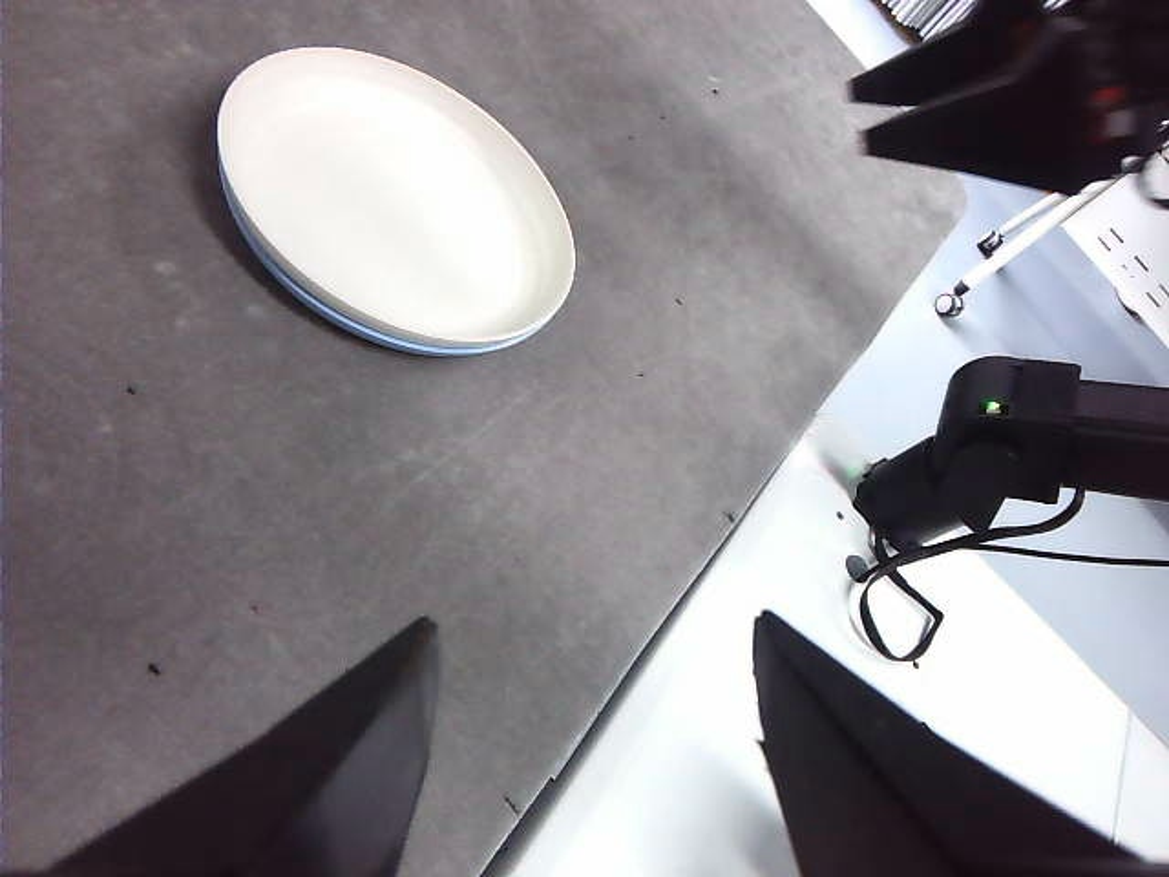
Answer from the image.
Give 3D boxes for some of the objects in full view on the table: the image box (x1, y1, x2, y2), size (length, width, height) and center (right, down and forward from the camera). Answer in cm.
white oval plate: [217, 48, 575, 354]; [19.8, 19.8, 2.3]; [-10.4, -13.6, 48.2] cm

